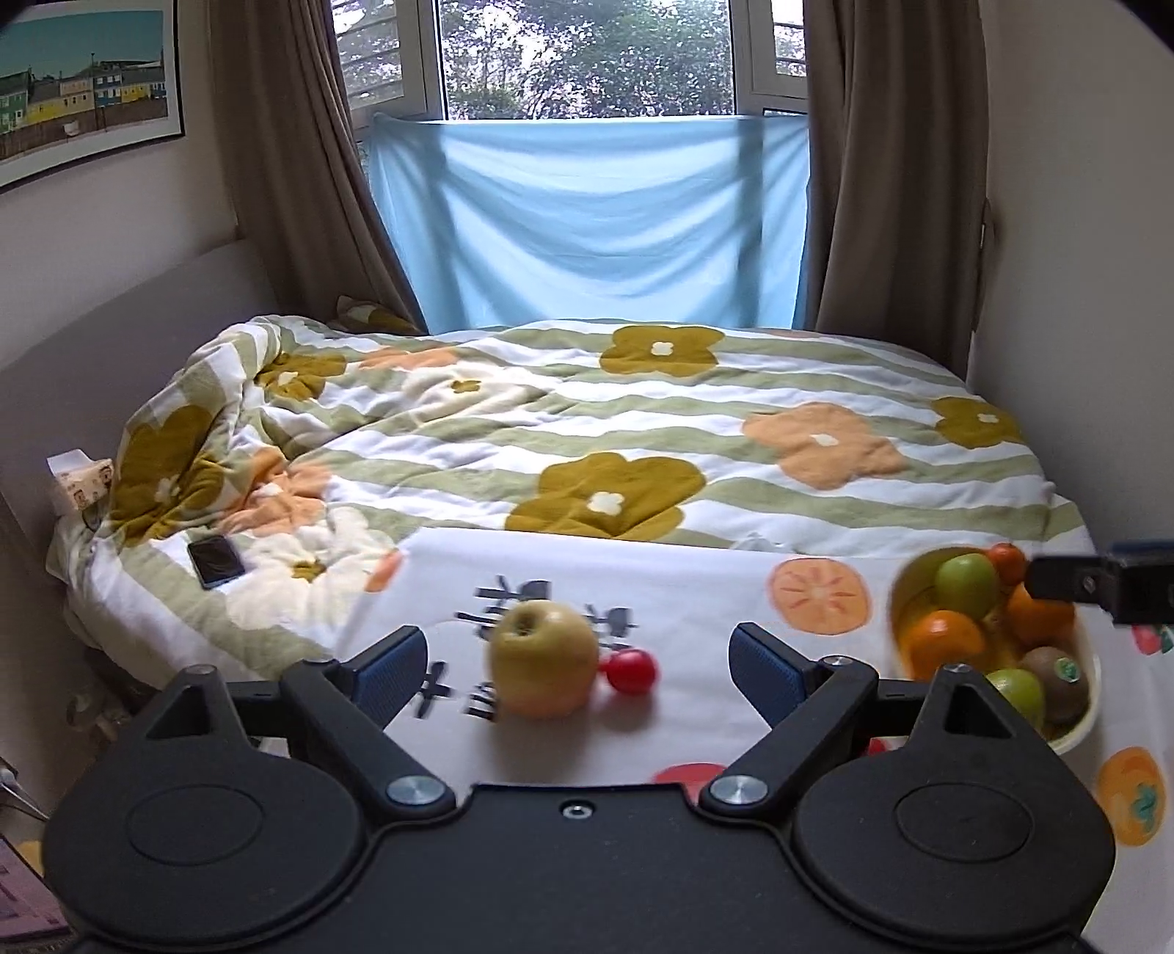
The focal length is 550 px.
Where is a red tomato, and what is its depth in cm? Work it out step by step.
Pixel: (629, 671)
Opposite edges: (603, 671), (657, 671)
Span in the image = 657 - 603 = 54 px
True span ≈ 3.4 cm
Distance from the camera = focal length * true span / span in the image = 550 * 3.4 / 54 = 34.6 cm
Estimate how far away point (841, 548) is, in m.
0.691
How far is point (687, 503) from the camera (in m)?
0.772
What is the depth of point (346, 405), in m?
1.079
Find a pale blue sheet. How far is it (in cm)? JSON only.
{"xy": [527, 220], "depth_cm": 146.9}
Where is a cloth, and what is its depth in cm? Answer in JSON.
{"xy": [910, 130], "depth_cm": 96.6}
